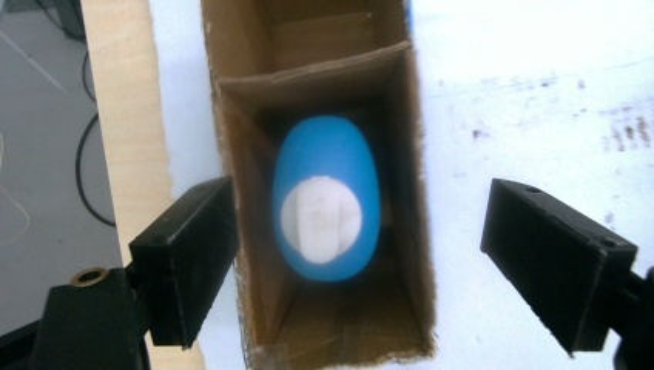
Is the surface at (613, 85) less than 14cm from the camera? Reply YES or NO.
NO

Give me the range from the camera to the bottle near (329, 199).
Maybe 13.3cm.

In the actual world, the bottle near (329, 199) is how far from the surface at (213, 30)?
Close to 11.0cm.

How far is the surface at (167, 159) from me, looking through this camera?
35.9cm.

Distance of the surface at (347, 122) from camera < 9cm? Reply YES or NO.
NO

Quick check: how far is the surface at (480, 202) from the surface at (167, 159)?
Somewhere around 32.3cm.

depth from camera for the surface at (213, 30)
It's about 17.0cm away.

